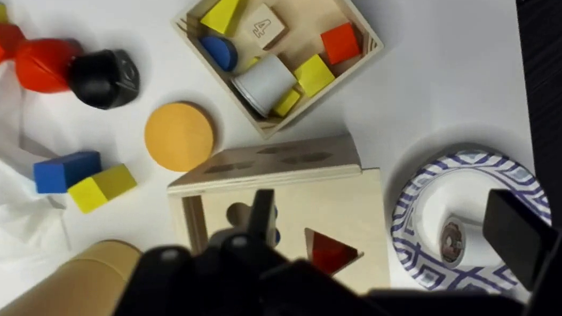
(1) Depth-wise, how much farther is the spot at 475,282 than the spot at 514,269, in cm?
Solution: Around 25.9 cm deeper.
(2) Depth-wise, how much farther is the spot at 112,150 than the spot at 330,159, in cm?
Solution: Around 14.1 cm deeper.
(3) Find out if the spot at 2,277 is farther than 80 cm from the camera
(Y/N)
Solution: N
(4) Need depth of the spot at 146,207 from the camera. Answer in cm.
Solution: Looks like 43.5 cm.
